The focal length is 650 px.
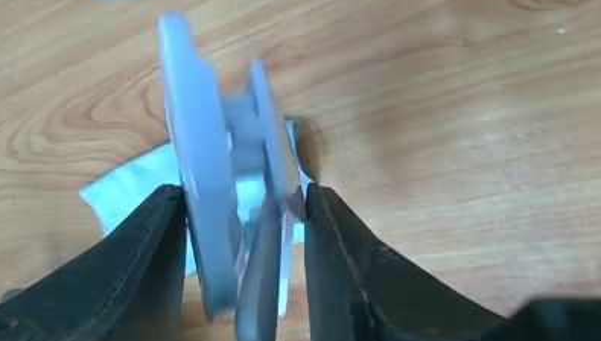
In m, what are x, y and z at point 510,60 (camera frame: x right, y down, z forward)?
(0.068, -0.036, 0.217)

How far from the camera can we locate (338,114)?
254 millimetres

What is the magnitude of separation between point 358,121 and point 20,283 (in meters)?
0.26

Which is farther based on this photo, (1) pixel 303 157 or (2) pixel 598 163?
(1) pixel 303 157

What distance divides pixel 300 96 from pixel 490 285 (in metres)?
0.10

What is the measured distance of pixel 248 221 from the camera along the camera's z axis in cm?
13.0

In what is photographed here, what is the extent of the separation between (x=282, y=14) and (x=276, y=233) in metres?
0.15

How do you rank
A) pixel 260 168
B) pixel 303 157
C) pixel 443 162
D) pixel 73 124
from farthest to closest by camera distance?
pixel 73 124 > pixel 303 157 > pixel 443 162 > pixel 260 168

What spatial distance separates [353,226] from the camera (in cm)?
11.9

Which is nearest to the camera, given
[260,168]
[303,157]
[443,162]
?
[260,168]

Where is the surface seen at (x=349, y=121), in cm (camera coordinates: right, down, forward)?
(1.8, -1.9, 25.2)

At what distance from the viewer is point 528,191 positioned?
0.23m

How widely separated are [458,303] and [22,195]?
1.103ft

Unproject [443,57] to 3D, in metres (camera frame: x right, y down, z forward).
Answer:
(0.049, -0.039, 0.228)

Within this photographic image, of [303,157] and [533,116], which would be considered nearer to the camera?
[533,116]

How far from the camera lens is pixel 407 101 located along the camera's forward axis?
9.39 inches

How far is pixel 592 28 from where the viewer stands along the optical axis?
20.3cm

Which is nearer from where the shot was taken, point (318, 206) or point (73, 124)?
point (318, 206)

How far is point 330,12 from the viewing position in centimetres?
24.3

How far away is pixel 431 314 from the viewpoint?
80 millimetres

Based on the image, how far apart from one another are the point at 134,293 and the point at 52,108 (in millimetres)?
275

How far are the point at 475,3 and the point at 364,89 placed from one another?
0.05 m

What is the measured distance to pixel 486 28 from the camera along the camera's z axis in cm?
21.8
